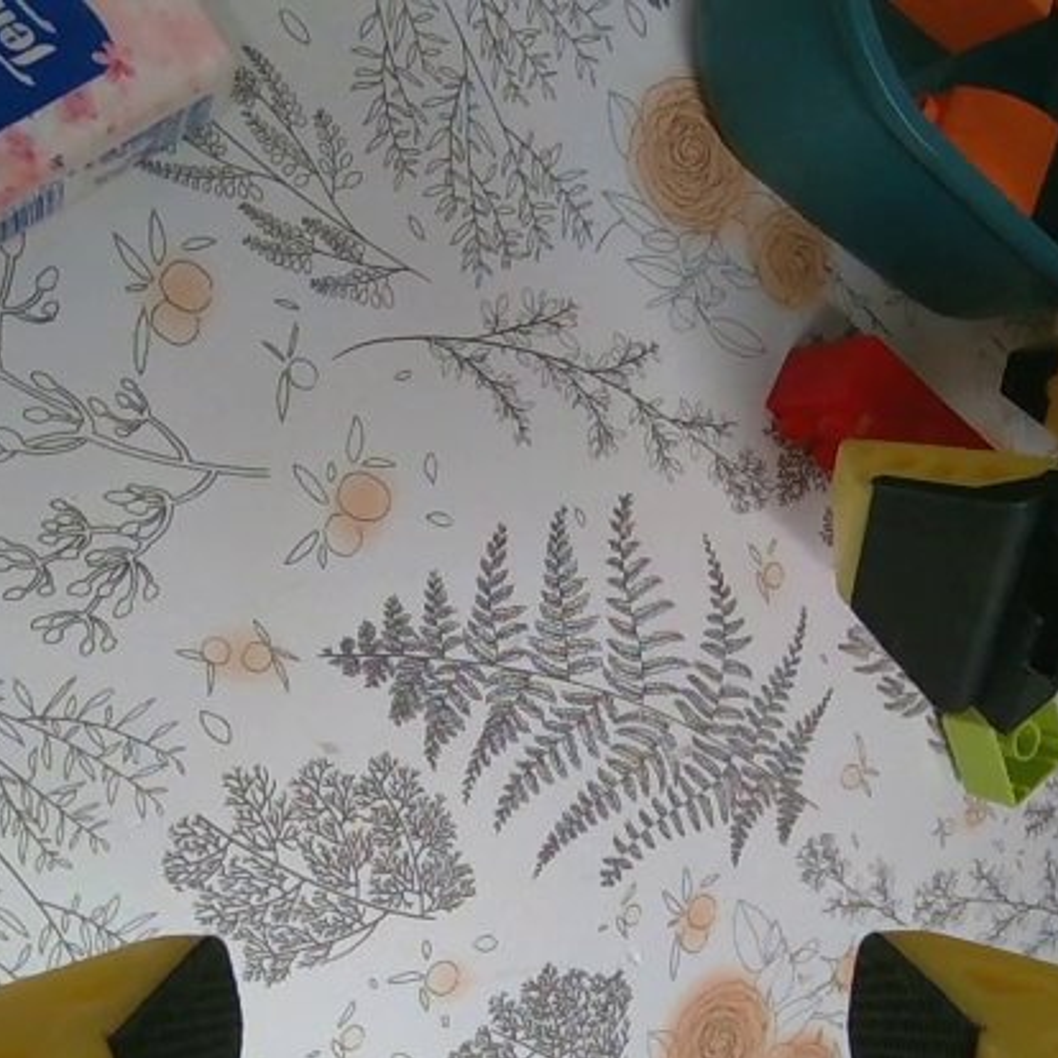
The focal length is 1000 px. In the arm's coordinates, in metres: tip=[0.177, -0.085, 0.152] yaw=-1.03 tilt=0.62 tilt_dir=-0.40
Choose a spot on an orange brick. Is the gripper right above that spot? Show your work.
Orange brick: at (1008, 139)
Spot straight below the gripper: (212, 717)
Gap right in the picture: about 0.214 m
Gap up in the picture: about 0.144 m
Picture right, in the arm's axes = (cos(yaw), sin(yaw)) = (cos(-1.03), sin(-1.03)) = (0.515, -0.857)
Picture up, in the arm's axes = (-sin(yaw), cos(yaw)) = (0.857, 0.515)
Move = gap right * picture right + gap up * picture up = 0.214 * (0.515, -0.857) + 0.144 * (0.857, 0.515) = (0.234, -0.109) m
Target = tip + move = (0.177, -0.085) + (0.234, -0.109) = (0.411, -0.194) m
Distance to move = sqrt(0.234^2 + (-0.109)^2) = 0.258 m
Lined up (within 0.02 m)? 0.258 >= 0.02, so no
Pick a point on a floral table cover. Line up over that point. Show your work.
Floral table cover: at (307, 568)
Spot straight below the gripper: (212, 717)
Gap right in the picture: about 0.023 m
Gap up in the picture: about 0.032 m
Picture right, in the arm's axes = (cos(yaw), sin(yaw)) = (cos(-1.03), sin(-1.03)) = (0.515, -0.857)
Picture up, in the arm's axes = (-sin(yaw), cos(yaw)) = (0.857, 0.515)
Move = gap right * picture right + gap up * picture up = 0.023 * (0.515, -0.857) + 0.032 * (0.857, 0.515) = (0.039, -0.003) m
Target = tip + move = (0.177, -0.085) + (0.039, -0.003) = (0.216, -0.088) m
Distance to move = sqrt(0.039^2 + (-0.003)^2) = 0.039 m
Lined up before the move (within 0.02 m)? 0.039 >= 0.02, so no
